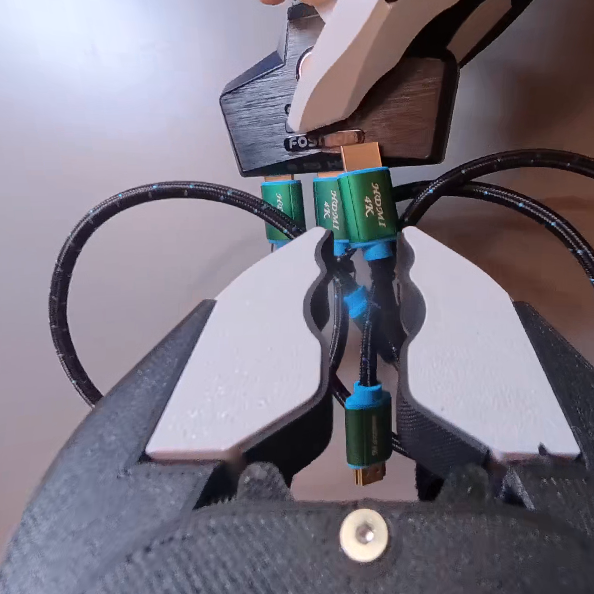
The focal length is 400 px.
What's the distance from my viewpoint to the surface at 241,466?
2.7 in
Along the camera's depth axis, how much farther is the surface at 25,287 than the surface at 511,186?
3.0 in
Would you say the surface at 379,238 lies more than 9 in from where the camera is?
no
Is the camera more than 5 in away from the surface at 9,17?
yes
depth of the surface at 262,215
6.3 in
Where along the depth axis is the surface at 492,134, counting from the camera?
7.7 in
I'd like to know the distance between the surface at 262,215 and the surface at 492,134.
5.4 in
